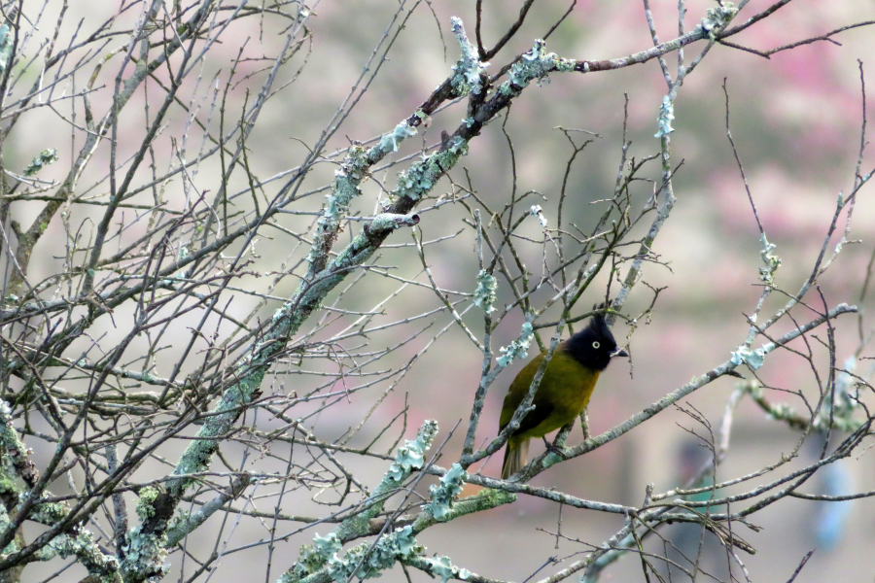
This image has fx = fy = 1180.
A gripper closing on the bird @ (557, 388) needs an opening of about 61 millimeters.
In this image, the depth of the bird @ (557, 388) is roughly 984 millimeters.
